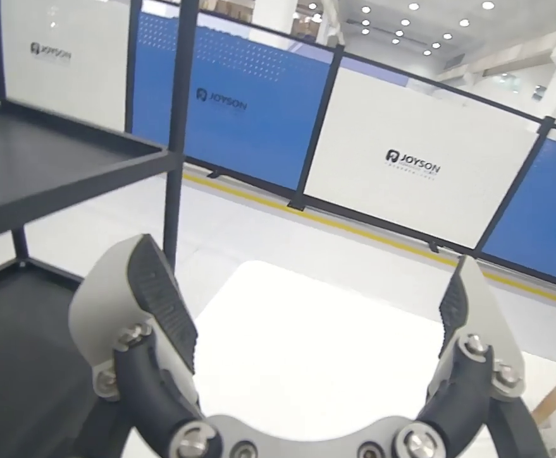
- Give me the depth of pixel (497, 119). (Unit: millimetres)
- Depth: 1958 millimetres.
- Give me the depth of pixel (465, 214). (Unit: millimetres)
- Around 2252 millimetres.
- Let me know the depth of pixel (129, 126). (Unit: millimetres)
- 2592 millimetres.
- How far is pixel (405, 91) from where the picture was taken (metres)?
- The camera is 2.052 metres from pixel (405, 91).
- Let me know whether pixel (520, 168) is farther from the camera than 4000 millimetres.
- nope
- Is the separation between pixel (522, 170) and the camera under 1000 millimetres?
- nope
